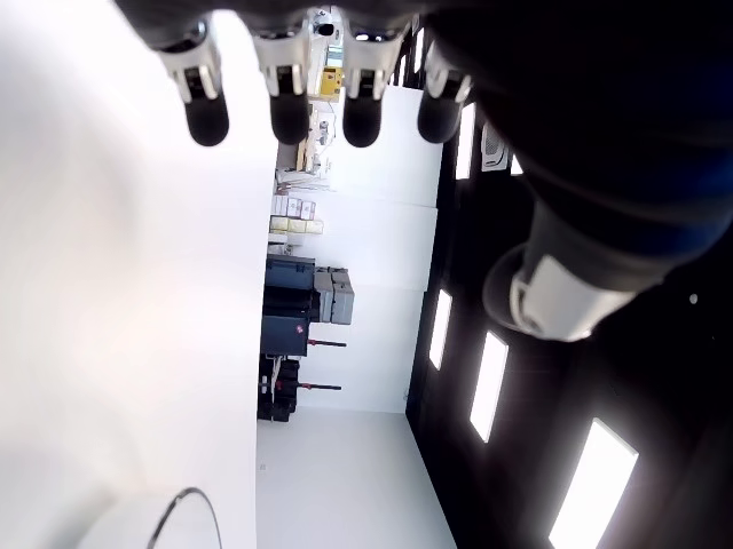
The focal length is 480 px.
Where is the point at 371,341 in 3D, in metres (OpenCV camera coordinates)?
(0.059, 0.515, 4.261)

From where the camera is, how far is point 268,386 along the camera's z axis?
12.634 feet

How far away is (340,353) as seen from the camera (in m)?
4.22

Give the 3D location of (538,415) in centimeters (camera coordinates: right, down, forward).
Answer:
(115.8, 88.2, 294.1)

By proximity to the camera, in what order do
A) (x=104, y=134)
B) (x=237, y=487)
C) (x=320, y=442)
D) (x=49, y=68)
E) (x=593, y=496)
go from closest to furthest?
1. (x=49, y=68)
2. (x=104, y=134)
3. (x=237, y=487)
4. (x=593, y=496)
5. (x=320, y=442)

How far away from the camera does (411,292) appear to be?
4.24 m

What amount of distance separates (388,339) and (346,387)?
1.945ft

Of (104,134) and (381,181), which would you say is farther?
(381,181)

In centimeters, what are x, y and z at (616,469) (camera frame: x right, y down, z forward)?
(126.7, 93.8, 199.1)

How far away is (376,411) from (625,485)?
2800mm

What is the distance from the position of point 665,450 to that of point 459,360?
6.647ft

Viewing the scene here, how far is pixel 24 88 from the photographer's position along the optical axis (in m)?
0.08

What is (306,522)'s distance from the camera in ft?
9.78

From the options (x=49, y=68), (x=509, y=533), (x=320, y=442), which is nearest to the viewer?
(x=49, y=68)

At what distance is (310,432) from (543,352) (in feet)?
6.62

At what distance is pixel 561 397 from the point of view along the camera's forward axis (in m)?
2.80

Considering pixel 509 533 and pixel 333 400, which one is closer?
pixel 509 533

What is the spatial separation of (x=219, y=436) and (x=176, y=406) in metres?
0.16

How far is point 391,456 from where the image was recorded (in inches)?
150.95

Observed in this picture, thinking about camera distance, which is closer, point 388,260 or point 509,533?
point 509,533

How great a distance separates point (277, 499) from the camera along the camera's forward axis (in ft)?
10.19

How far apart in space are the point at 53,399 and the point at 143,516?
0.134ft

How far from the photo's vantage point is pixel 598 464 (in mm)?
2110
